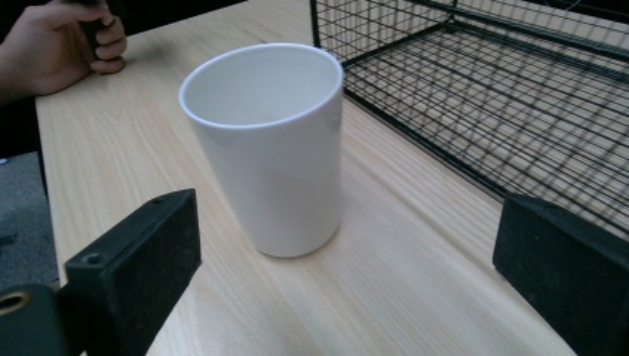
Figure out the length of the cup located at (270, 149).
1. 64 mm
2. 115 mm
2. 115 mm
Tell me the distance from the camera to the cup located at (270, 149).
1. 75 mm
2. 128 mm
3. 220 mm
2. 128 mm
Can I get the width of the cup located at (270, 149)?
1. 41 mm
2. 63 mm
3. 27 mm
2. 63 mm
